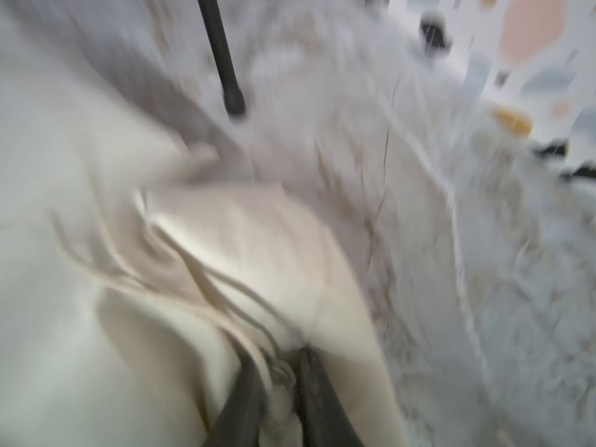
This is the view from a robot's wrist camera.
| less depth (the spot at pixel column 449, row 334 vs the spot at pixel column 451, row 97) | spot at pixel column 449, row 334 |
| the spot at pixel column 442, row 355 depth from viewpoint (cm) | 22.2 |
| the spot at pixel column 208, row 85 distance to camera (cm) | 22.5 |
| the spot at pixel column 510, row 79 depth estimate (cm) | 29.9 |
